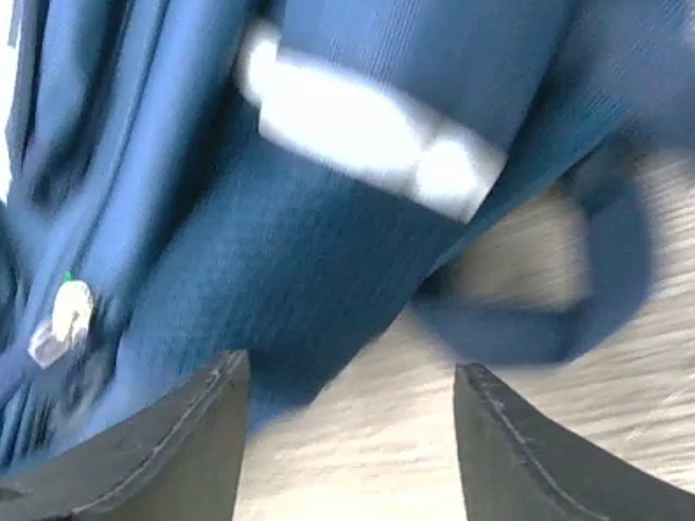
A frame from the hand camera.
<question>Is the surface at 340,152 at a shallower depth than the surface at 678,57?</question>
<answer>yes</answer>
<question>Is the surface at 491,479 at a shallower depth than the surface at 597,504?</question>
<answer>no</answer>
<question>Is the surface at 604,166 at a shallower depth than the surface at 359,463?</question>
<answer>yes</answer>
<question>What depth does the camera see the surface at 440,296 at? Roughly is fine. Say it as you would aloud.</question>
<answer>twenty-three centimetres</answer>
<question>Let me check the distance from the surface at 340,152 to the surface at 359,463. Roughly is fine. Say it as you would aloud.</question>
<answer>fourteen centimetres</answer>
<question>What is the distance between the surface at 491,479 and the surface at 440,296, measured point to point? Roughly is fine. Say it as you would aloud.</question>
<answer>twelve centimetres</answer>
